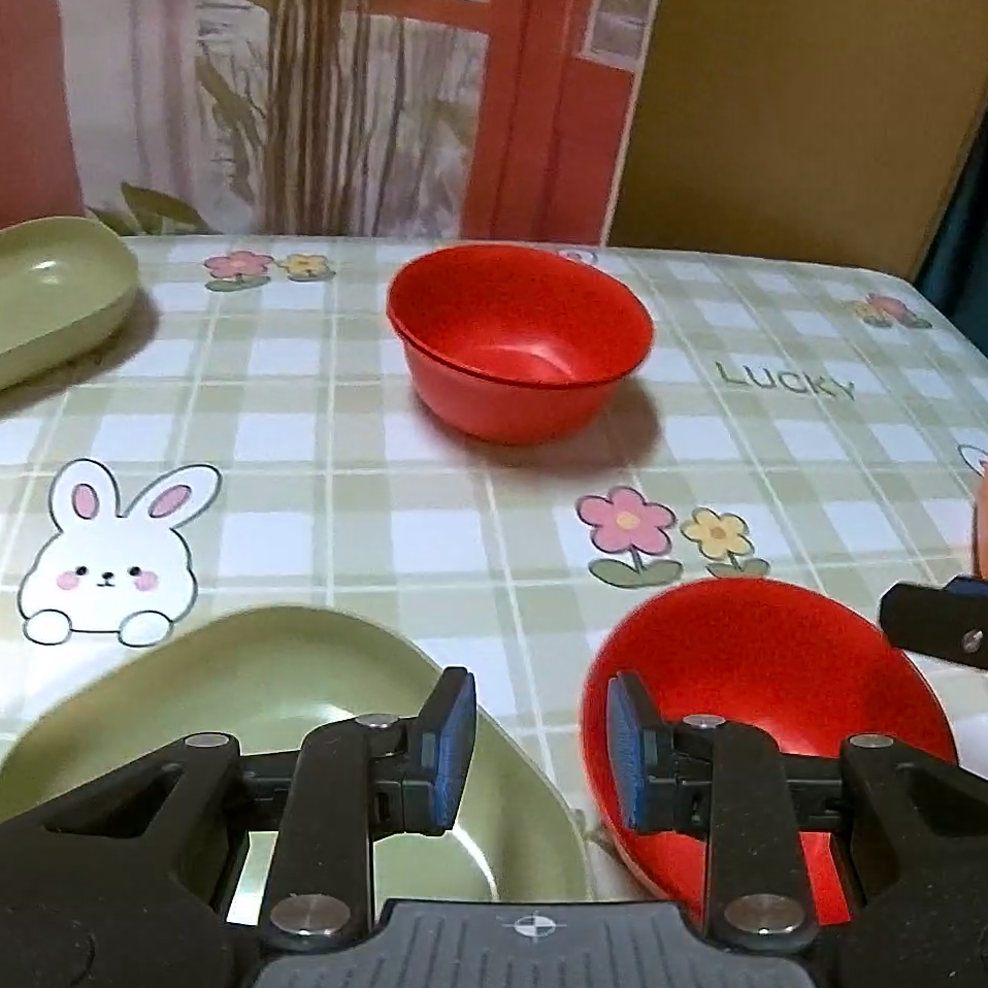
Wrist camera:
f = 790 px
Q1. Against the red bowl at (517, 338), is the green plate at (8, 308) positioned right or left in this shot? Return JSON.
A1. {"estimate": "left"}

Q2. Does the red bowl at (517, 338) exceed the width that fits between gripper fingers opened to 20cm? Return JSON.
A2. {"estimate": false}

